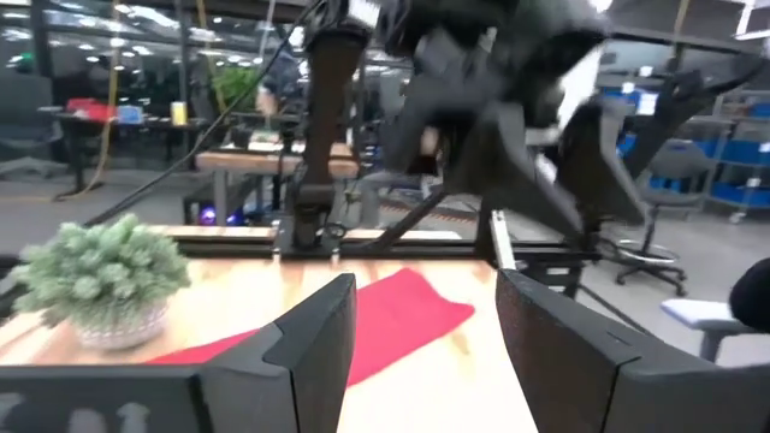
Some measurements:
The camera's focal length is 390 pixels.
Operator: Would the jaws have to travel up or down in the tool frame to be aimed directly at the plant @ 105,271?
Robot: down
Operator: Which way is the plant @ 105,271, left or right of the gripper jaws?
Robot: left
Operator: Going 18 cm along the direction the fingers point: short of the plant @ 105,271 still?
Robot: yes
